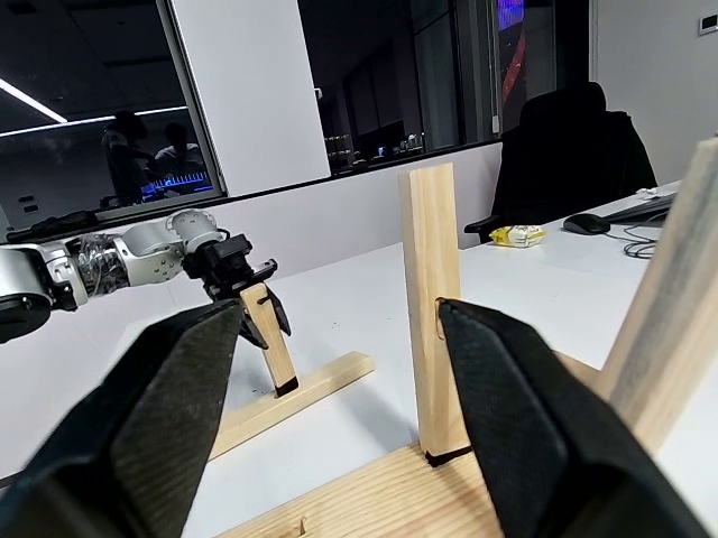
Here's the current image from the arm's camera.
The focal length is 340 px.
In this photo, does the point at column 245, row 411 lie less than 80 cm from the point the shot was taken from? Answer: yes
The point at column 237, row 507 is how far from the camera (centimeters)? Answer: 27.9 cm
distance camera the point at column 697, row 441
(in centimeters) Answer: 25.0 cm
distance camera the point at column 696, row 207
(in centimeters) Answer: 10.3 cm
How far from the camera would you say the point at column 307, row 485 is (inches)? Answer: 11.2 in
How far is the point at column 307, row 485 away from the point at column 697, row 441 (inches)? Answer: 11.8 in
